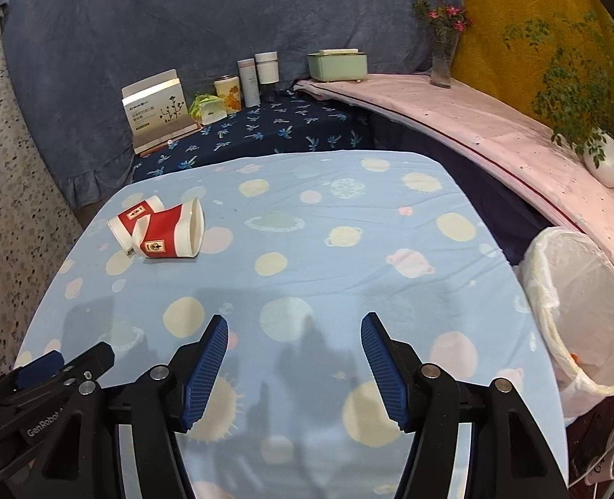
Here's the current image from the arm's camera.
Note to self: check how much farther the spot at pixel x=110, y=184 is from the camera than the spot at pixel x=265, y=174.

319 mm

From the spot at pixel x=304, y=40, how far is the spot at pixel x=241, y=122?

448 mm

Which of the two, the spot at pixel x=304, y=40 or the spot at pixel x=148, y=321, is further from the camera?

the spot at pixel x=304, y=40

